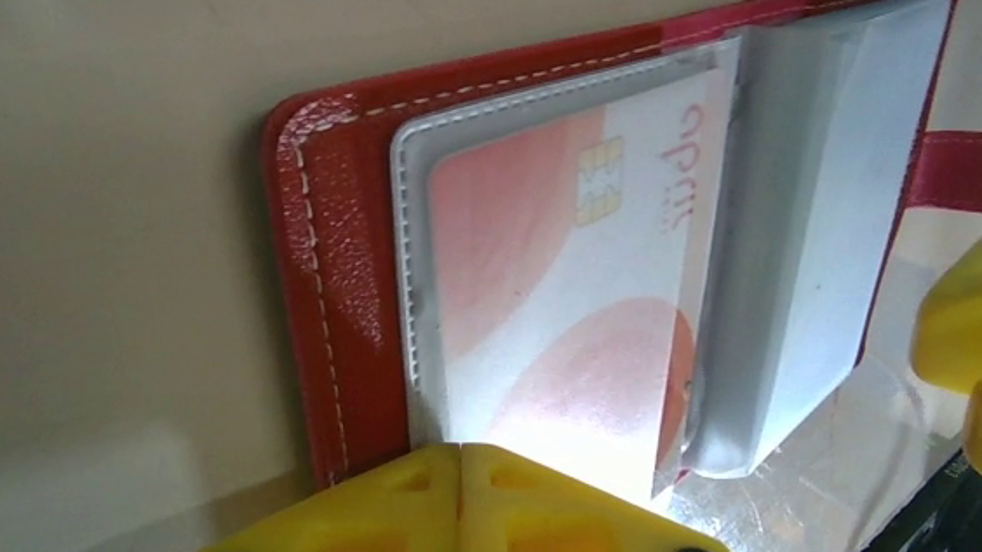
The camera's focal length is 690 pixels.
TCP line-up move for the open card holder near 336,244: Left: 1.3 cm, up: 3.9 cm
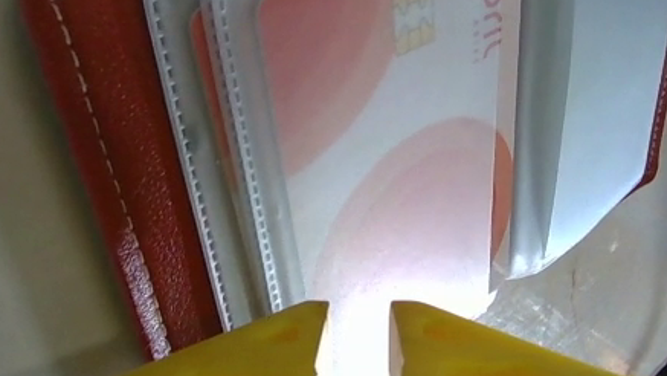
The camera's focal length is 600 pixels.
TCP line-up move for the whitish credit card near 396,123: Right: 0.6 cm, up: 2.7 cm
